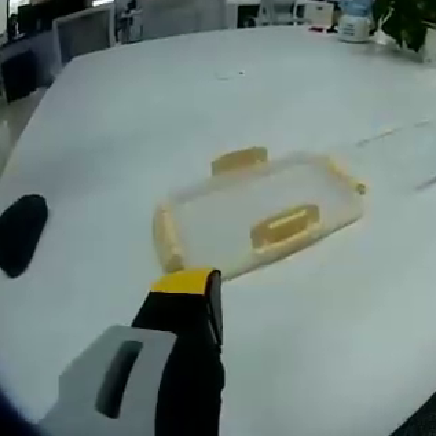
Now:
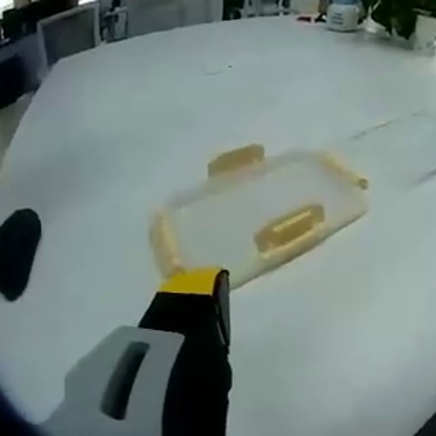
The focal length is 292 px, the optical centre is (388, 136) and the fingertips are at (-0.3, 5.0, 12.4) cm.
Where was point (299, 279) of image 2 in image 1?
[293, 277]
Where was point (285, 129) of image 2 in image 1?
[290, 134]
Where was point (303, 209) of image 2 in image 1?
[298, 209]
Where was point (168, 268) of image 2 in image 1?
[167, 257]
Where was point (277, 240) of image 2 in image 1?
[272, 237]
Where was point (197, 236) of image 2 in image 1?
[198, 229]
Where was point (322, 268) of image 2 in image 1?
[317, 268]
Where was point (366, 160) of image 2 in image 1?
[368, 166]
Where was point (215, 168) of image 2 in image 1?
[218, 166]
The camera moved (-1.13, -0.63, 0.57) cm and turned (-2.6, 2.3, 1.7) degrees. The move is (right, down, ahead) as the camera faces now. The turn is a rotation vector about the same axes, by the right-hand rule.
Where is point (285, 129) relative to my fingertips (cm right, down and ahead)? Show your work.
Match in image 1: (290, 134)
Lens distortion: small
Corrected for the turn = (290, 134) rotated by (2.6, -2.3, -1.7) degrees = (276, 124)
Disparity in x = 276 − 285 = -9 px, too small to triangulate
Estimated depth ≈ 35.2 cm
Right of the camera ≈ -12.9 cm
Down from the camera ≈ -0.8 cm
From the fingertips = (right, down, depth) − fingertips = (-12.9, -0.8, 35.2) − (-0.3, 5.0, 12.4) = (-12.6, -5.8, 22.8) cm
If I closed now, would that point be between the fingertips? no
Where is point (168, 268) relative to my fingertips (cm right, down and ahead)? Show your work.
Match in image 1: (167, 257)
Lens distortion: too large to triangulate
Estimated depth ≈ 15.4 cm
Right of the camera ≈ -16.3 cm
Down from the camera ≈ 9.8 cm
From the fingertips = (right, down, depth) − fingertips = (-16.3, 9.8, 15.4) − (-0.3, 5.0, 12.4) = (-16.0, 4.8, 3.0) cm
If I closed now, would that point be between the fingertips? no
